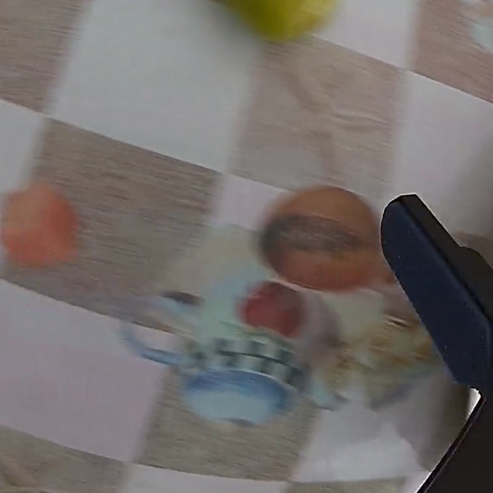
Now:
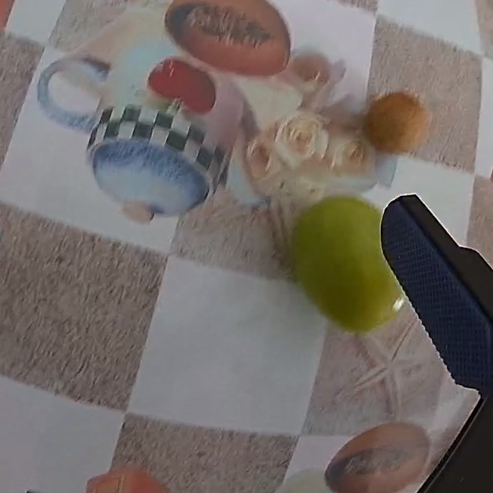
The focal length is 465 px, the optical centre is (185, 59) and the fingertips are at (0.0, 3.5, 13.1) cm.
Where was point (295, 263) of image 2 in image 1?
out of view
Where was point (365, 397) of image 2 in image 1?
[298, 144]
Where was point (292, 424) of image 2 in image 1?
[214, 154]
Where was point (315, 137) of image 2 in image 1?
out of view
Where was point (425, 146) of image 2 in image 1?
out of view
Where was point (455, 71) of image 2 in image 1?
out of view
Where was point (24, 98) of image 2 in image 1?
out of view
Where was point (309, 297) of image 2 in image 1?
[234, 14]
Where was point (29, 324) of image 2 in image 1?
out of view
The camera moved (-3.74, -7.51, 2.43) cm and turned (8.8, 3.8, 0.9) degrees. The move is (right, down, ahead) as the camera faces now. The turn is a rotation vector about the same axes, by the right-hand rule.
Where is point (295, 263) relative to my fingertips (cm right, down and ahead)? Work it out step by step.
In image 1: out of view, so can't triangulate
Depth by eye ≈ 14.1 cm
Right of the camera ≈ 3.7 cm
Down from the camera ≈ 6.8 cm
From the fingertips = (right, down, depth) - fingertips = (3.7, 6.8, 14.1) - (0.0, 3.5, 13.1) = (3.7, 3.3, 1.0) cm
If I closed now, would that point be between the fingertips? no
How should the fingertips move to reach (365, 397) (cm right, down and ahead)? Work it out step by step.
In image 1: (298, 144)
Lens distortion: too large to triangulate
Depth by eye ≈ 13.5 cm
Right of the camera ≈ 7.0 cm
Down from the camera ≈ 13.1 cm
From the fingertips = (right, down, depth) - fingertips = (7.0, 13.1, 13.5) - (0.0, 3.5, 13.1) = (7.0, 9.6, 0.4) cm
If I closed now, would that point be between the fingertips? no
